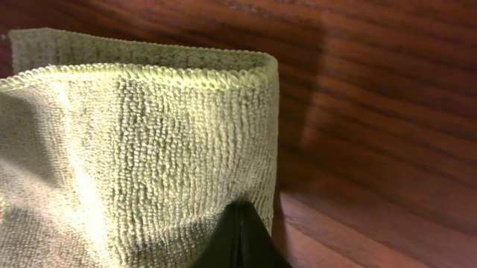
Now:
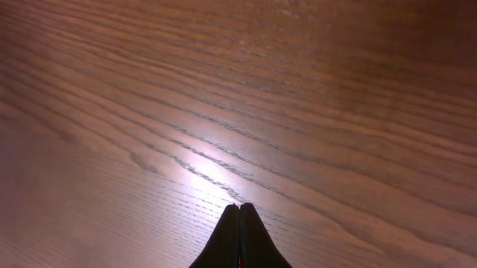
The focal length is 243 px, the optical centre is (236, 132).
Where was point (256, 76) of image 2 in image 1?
[372, 66]
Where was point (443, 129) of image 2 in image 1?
out of view
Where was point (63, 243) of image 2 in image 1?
out of view
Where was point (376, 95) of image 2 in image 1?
out of view
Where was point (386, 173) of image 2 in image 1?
out of view
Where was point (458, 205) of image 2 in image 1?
out of view
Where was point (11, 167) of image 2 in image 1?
out of view
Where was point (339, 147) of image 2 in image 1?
out of view
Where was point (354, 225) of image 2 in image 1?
out of view
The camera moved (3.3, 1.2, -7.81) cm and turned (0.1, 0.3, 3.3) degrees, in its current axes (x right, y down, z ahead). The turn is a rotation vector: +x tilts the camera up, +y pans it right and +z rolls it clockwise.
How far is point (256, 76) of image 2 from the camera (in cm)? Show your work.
In image 1: (372, 66)
Lens distortion: small
With the camera's turn undone = (372, 66) rotated by (-0.1, -0.3, -3.3) degrees = (366, 59)
Disparity in x = 366 - 256 = 110 px
Pixels from centre = 366 - 236 = 130 px
Depth = (focal length · move right - pixels from centre · move ahead) / disparity = (243 · 3.3 - 130 · (-7.81)) / 110 = (801.9 - (-1015.3)) / 110 = 1817.2 / 110 = 16.5 cm
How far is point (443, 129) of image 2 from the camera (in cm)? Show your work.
In image 1: out of view, so can't triangulate
Depth by eye ≈ 14.1 cm
